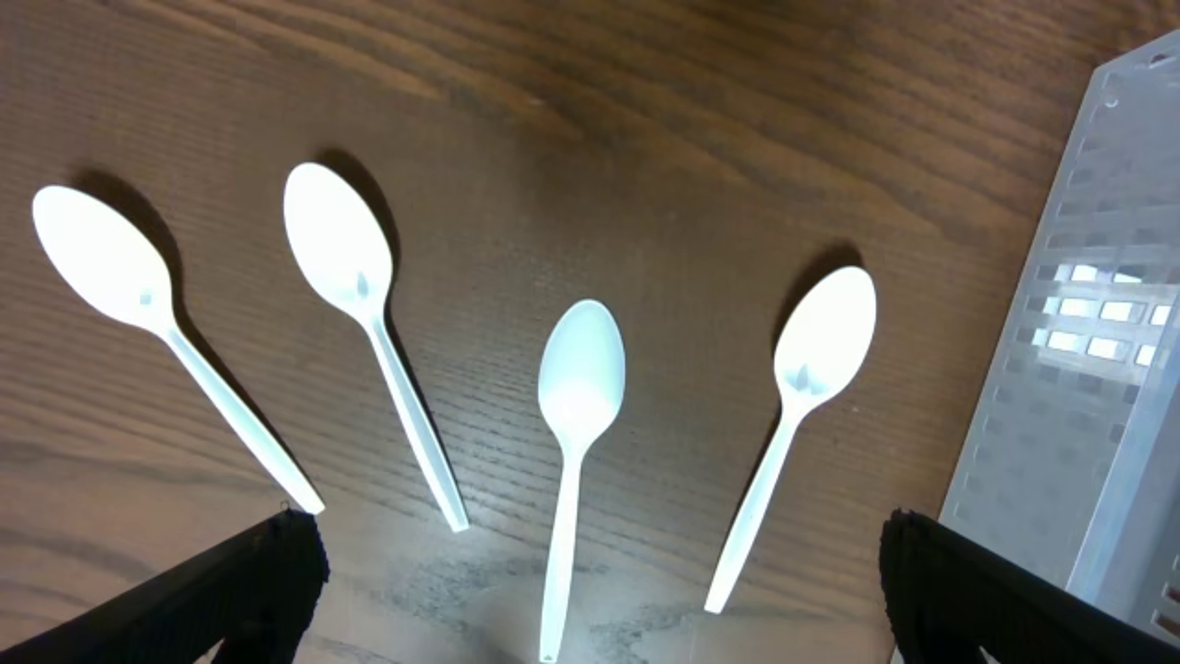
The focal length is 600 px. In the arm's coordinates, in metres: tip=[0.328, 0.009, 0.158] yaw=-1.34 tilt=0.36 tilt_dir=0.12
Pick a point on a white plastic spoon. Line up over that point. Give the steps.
White plastic spoon: at (583, 362)
Spot straight below the gripper: (576, 374)
Offset right in the picture ≈ 0.002 m
Offset up in the picture ≈ 0.006 m
Picture right, in the arm's axes = (cos(yaw), sin(yaw)) = (cos(-1.34), sin(-1.34)) = (0.229, -0.973)
Picture up, in the arm's axes = (-sin(yaw), cos(yaw)) = (0.973, 0.229)
Move = offset right × picture right + offset up × picture up = 0.002 × (0.229, -0.973) + 0.006 × (0.973, 0.229) = (0.006, -0.001) m
New position = tip + move = (0.328, 0.009) + (0.006, -0.001) = (0.334, 0.008) m
Distance to move = √(0.006² + (-0.001)²) = 0.006 m
Lined up before the move (within 0.02 m)? 0.006 < 0.02, so yes
